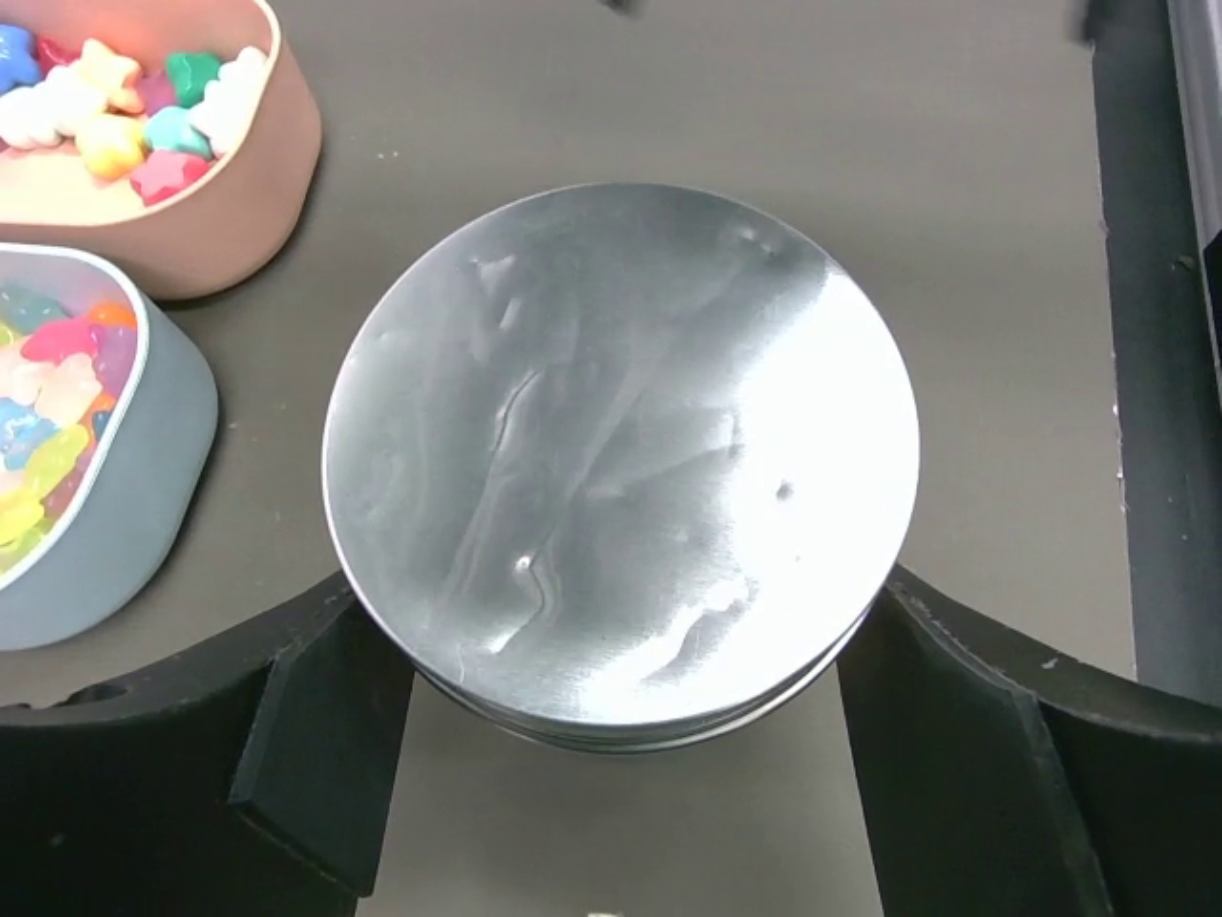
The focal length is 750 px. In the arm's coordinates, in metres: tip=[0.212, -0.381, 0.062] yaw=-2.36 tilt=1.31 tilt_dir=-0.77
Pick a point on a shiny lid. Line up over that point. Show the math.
Shiny lid: at (621, 438)
Spot straight below the gripper: (625, 555)
Gap right in the picture ≈ 0.004 m
Gap up in the picture ≈ -0.001 m
Picture right, in the arm's axes = (cos(yaw), sin(yaw)) = (cos(-2.36), sin(-2.36)) = (-0.710, -0.704)
Picture up, in the arm's axes = (-sin(yaw), cos(yaw)) = (0.704, -0.710)
Move = gap right * picture right + gap up * picture up = 0.004 * (-0.710, -0.704) + (-0.001) * (0.704, -0.710) = (-0.004, -0.002) m
Goal = tip + move = (0.212, -0.381) + (-0.004, -0.002) = (0.208, -0.383) m
Length of the move = sqrt((-0.004)^2 + (-0.002)^2) = 0.004 m
Lined up to begin with (within 0.02 m)? 0.004 < 0.02, so yes
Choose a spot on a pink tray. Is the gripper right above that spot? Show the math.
Pink tray: at (188, 247)
Spot straight below the gripper: (625, 555)
Gap right in the picture ≈ -0.130 m
Gap up in the picture ≈ 0.103 m
Picture right, in the arm's axes = (cos(yaw), sin(yaw)) = (cos(-2.36), sin(-2.36)) = (-0.710, -0.704)
Picture up, in the arm's axes = (-sin(yaw), cos(yaw)) = (0.704, -0.710)
Move = gap right * picture right + gap up * picture up = -0.130 * (-0.710, -0.704) + 0.103 * (0.704, -0.710) = (0.165, 0.018) m
Goal = tip + move = (0.212, -0.381) + (0.165, 0.018) = (0.377, -0.363) m
Length of the move = sqrt(0.165^2 + 0.018^2) = 0.166 m
Lined up (within 0.02 m)? 0.166 >= 0.02, so no
